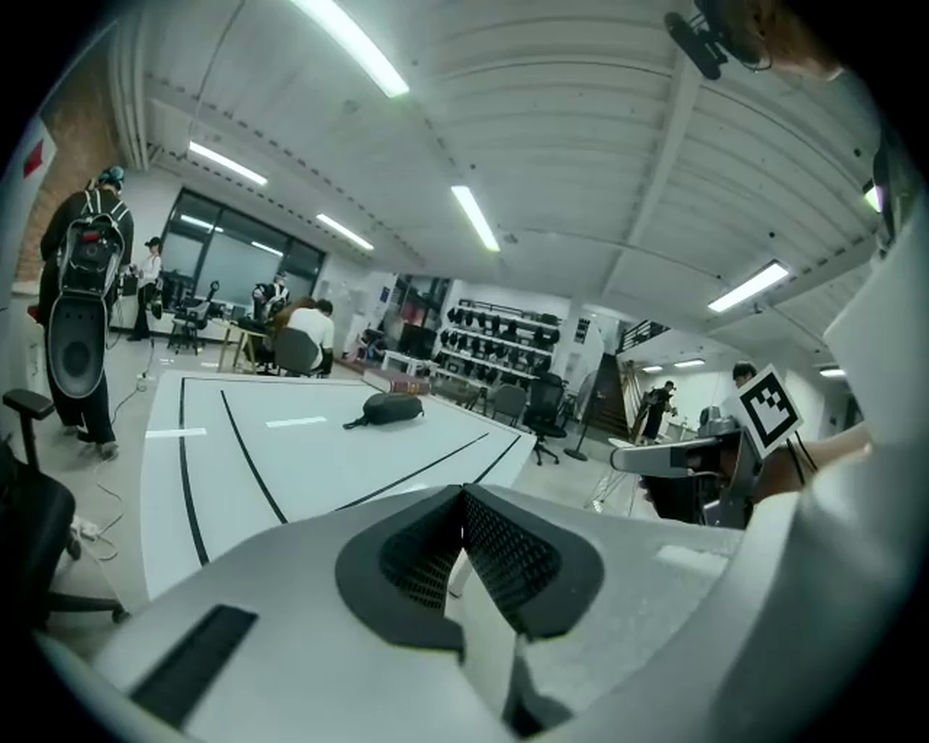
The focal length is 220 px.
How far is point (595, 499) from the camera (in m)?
1.866
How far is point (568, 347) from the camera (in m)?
3.636
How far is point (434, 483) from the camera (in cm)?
30.0
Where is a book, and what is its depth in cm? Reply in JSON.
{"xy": [388, 380], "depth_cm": 68.5}
